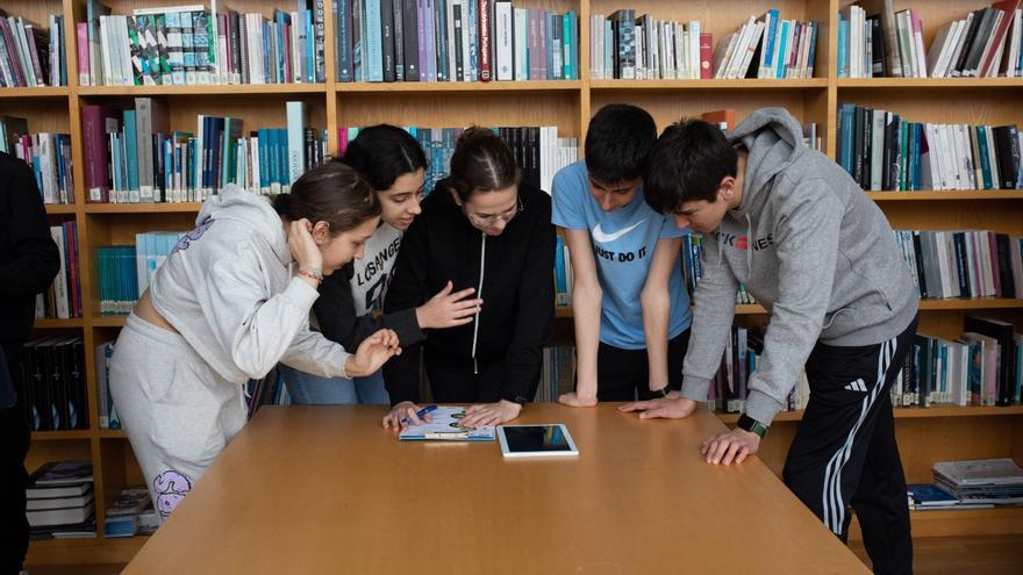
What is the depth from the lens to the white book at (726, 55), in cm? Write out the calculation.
Edges: (732, 32), (717, 79)
Actual size parallel to the image plane ≈ 17.6 cm
Size in pixels = sqrt((732 - 717)^2 + (79 - 32)^2) = 49 px
Focal length ≈ 880 px
Distance = focal length * actual size / size in pixels = 880 * 17.6 / 49 = 316.1 cm
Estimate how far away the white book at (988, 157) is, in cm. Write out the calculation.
Edges: (981, 125), (992, 189)
Actual size parallel to the image plane ≈ 23.9 cm
Size in pixels = sqrt((992 - 981)^2 + (189 - 125)^2) = 65 px
Distance = focal length * actual size / size in pixels = 880 * 23.9 / 65 = 323.6 cm
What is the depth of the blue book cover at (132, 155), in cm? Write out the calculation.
Edges: (129, 110), (134, 201)
Actual size parallel to the image plane ≈ 32.3 cm
Size in pixels = sqrt((134 - 129)^2 + (201 - 110)^2) = 91 px
Distance = focal length * actual size / size in pixels = 880 * 32.3 / 91 = 312.4 cm
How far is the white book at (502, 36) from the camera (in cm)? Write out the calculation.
Edges: (503, 1), (504, 80)
Actual size parallel to the image plane ≈ 27.4 cm
Size in pixels = sqrt((504 - 503)^2 + (80 - 1)^2) = 79 px
Distance = focal length * actual size / size in pixels = 880 * 27.4 / 79 = 305.2 cm
